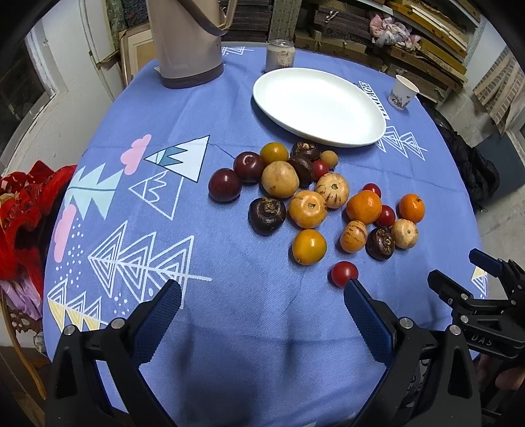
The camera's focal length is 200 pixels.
Quick check: how far is the small red tomato at x=343, y=270 from the white plate at x=314, y=104?
It comes to 31.2 cm.
Hey, how wide's the dark brown fruit at x=266, y=214?
Maybe 4.3 cm.
What's the camera depth reading for the white plate?
The white plate sits about 33.6 cm away.
Estimate how far from the lens the paper cup is.
I'd estimate 32.9 cm.
